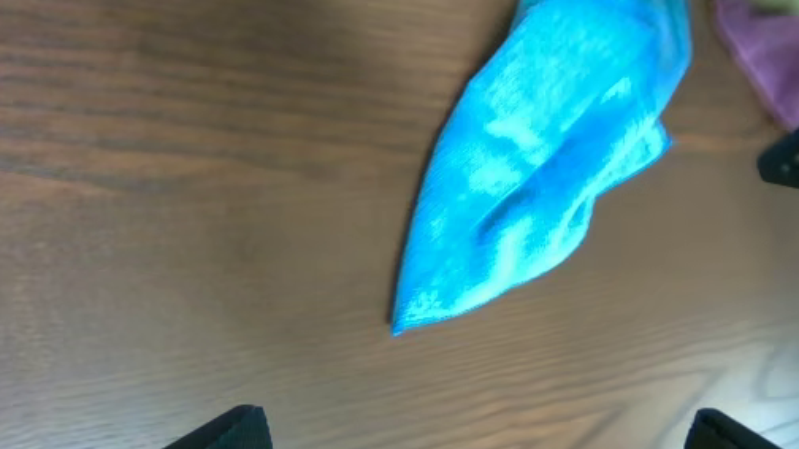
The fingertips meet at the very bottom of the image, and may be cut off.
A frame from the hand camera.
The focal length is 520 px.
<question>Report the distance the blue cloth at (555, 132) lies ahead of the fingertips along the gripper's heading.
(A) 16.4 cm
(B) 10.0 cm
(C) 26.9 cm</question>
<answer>C</answer>
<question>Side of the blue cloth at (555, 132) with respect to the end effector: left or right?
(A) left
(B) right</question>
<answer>B</answer>
